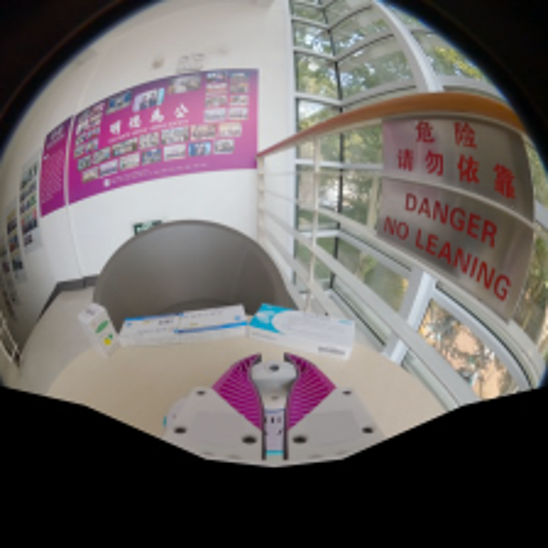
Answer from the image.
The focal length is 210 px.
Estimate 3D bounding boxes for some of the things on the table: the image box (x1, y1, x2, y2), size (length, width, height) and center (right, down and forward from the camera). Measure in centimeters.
small white box: [250, 303, 355, 360], [15.6, 5.9, 2.4], [4.4, 9.0, 31.7] cm

